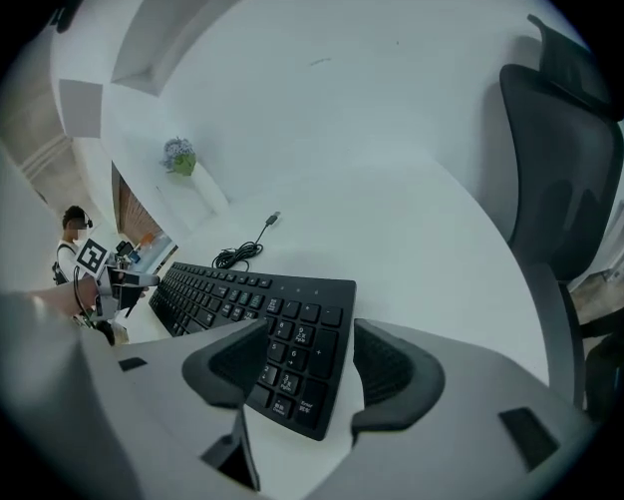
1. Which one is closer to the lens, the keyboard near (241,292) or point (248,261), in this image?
The keyboard near (241,292)
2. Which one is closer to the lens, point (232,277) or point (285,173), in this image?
Point (232,277)
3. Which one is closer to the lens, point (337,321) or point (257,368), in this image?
Point (257,368)
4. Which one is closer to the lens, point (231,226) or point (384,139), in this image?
Point (384,139)
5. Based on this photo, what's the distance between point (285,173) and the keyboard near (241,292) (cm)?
39.6 cm
